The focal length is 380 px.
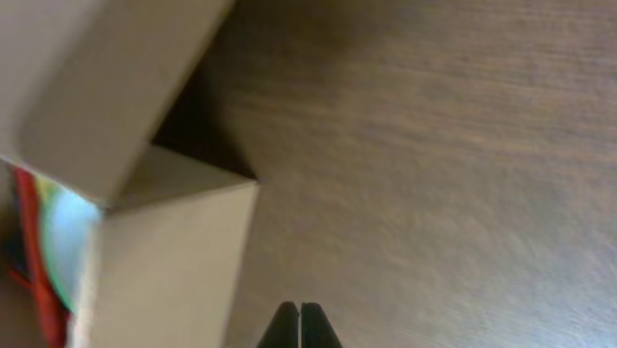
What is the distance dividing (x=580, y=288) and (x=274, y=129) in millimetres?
154

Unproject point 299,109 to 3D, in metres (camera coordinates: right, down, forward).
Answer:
(-0.005, -0.033, 0.196)

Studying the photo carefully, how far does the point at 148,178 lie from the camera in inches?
6.23

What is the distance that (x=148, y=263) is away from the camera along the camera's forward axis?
0.134 meters

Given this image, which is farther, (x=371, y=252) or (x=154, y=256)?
(x=371, y=252)

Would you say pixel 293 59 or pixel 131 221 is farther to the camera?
pixel 293 59

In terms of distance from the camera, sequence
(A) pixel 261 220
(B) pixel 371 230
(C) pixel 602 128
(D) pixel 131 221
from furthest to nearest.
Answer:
(A) pixel 261 220 > (B) pixel 371 230 > (C) pixel 602 128 > (D) pixel 131 221

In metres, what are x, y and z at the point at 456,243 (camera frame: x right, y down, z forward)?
(0.067, 0.031, 0.174)

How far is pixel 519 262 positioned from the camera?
0.165 m

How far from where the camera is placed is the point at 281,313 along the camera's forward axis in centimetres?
8.4

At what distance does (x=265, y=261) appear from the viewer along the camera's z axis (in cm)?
21.1

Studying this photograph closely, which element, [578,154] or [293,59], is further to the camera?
[293,59]

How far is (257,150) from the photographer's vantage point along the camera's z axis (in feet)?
0.679

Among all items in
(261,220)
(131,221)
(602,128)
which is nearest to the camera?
(131,221)

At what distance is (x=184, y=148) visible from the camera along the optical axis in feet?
0.734

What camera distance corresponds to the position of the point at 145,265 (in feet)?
0.436

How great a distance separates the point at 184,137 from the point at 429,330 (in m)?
0.166

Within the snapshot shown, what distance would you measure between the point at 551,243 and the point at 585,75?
6.9cm

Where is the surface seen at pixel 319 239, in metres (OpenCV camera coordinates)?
(0.006, 0.034, 0.198)

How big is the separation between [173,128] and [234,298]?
10.6cm

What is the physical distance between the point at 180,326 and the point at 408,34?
0.546ft

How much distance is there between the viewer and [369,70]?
0.596ft
